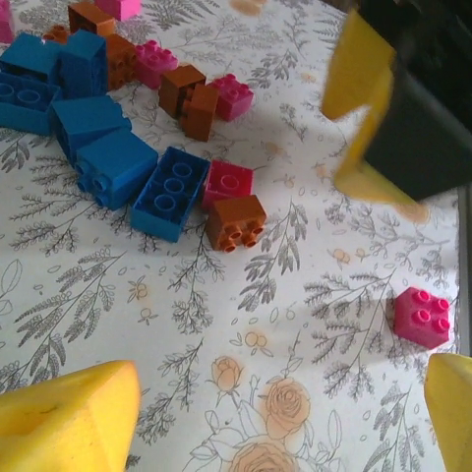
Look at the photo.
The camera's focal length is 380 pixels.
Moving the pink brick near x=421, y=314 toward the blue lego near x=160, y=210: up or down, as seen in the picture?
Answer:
up
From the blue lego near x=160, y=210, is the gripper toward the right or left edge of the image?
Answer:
right
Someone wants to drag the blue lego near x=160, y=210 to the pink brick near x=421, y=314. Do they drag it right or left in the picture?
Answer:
right
